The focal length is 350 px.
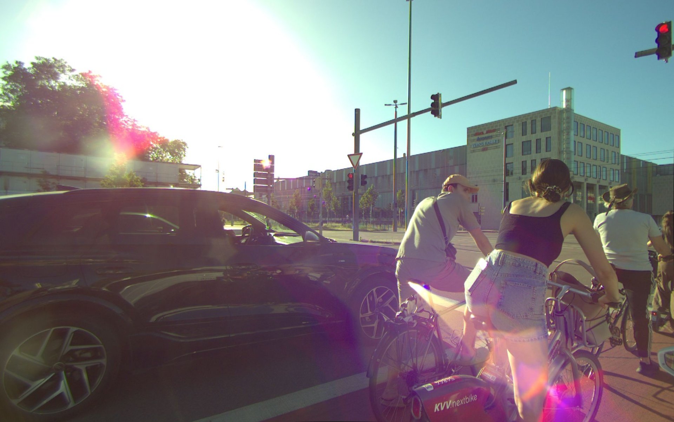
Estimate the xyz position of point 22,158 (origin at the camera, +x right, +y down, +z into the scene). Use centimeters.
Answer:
(-3446, -573, 3757)

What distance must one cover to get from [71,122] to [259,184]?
3089 cm

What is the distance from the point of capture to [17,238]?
8.05 ft

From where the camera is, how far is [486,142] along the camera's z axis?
70.2 metres

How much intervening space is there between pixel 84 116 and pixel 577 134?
80.8 metres

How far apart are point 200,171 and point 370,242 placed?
156 feet

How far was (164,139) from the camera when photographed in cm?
6379

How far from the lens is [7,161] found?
3692cm

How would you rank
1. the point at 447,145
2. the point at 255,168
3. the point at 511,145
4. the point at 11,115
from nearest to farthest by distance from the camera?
the point at 255,168 → the point at 11,115 → the point at 511,145 → the point at 447,145

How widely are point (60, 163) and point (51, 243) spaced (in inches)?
1876

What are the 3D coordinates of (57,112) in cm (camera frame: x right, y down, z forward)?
(-3667, -1263, 4492)

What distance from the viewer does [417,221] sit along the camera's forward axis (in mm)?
2552

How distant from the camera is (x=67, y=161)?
130 ft

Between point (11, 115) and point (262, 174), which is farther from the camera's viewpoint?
point (11, 115)

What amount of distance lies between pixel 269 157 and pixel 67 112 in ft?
111

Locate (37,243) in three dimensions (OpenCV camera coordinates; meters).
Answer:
(-2.23, 0.21, 2.55)

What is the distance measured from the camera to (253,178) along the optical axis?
32502mm

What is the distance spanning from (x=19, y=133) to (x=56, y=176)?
756 inches

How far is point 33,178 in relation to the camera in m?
38.1

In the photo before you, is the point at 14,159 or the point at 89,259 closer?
the point at 89,259

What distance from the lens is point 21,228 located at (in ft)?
7.99

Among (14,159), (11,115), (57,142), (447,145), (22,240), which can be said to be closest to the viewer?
(22,240)

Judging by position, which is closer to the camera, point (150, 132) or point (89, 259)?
point (89, 259)
